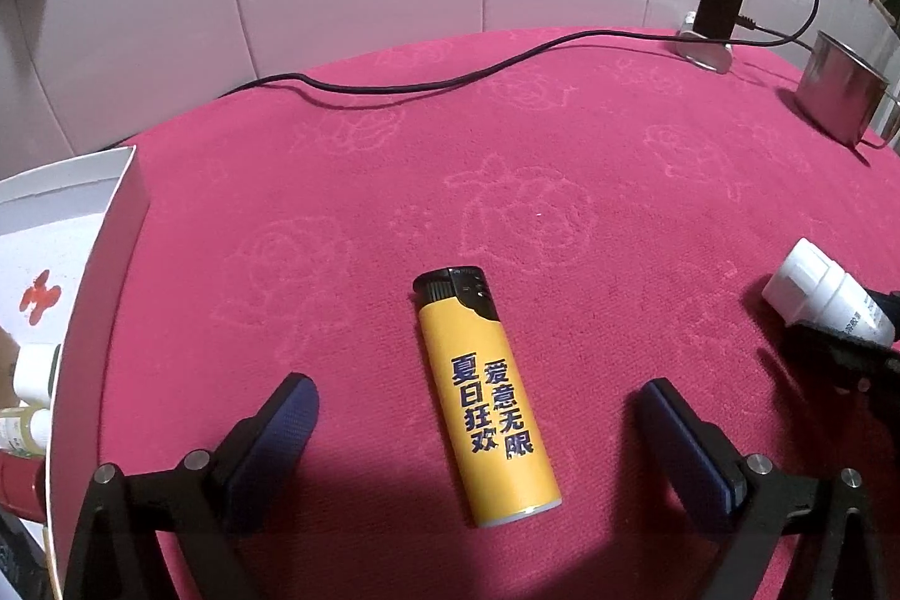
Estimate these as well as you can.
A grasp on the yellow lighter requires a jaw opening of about 2.3 centimeters.
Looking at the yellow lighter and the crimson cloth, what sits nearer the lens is the yellow lighter.
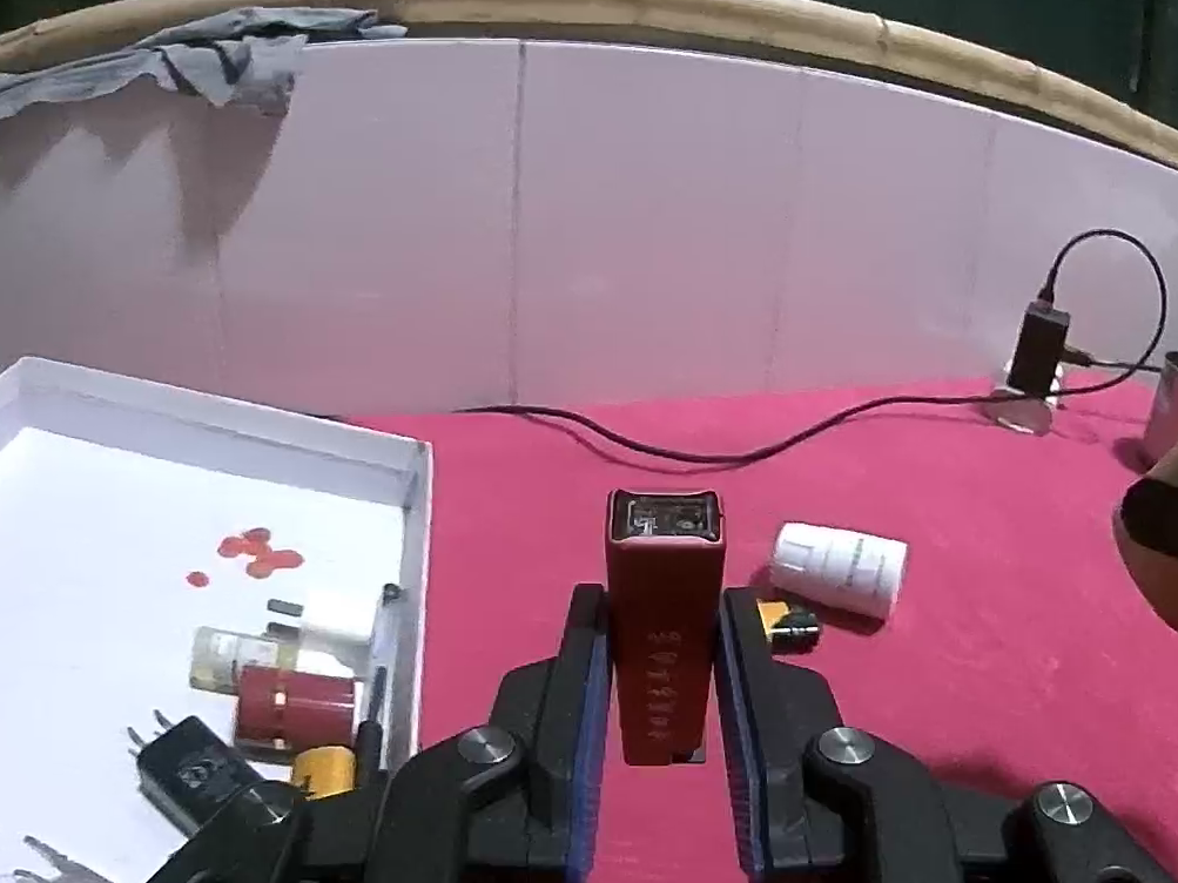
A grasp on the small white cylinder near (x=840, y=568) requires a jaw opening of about 3.5 centimeters.
